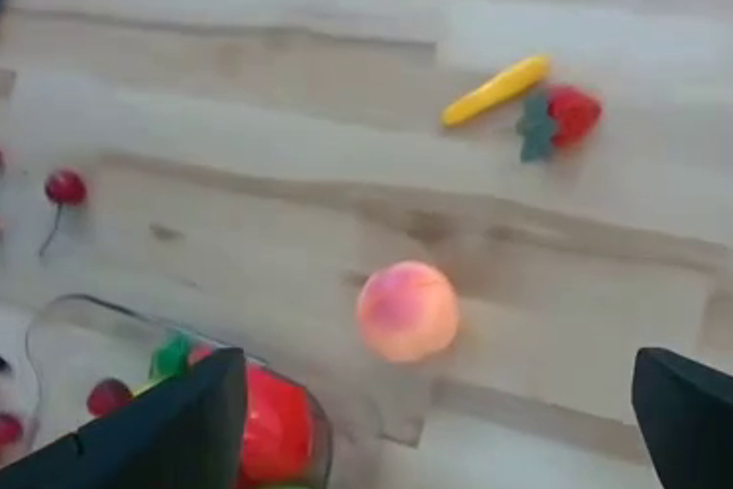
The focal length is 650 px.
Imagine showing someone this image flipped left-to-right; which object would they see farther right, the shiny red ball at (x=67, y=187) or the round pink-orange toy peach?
the shiny red ball
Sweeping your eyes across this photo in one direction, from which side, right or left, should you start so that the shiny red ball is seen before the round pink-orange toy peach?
left
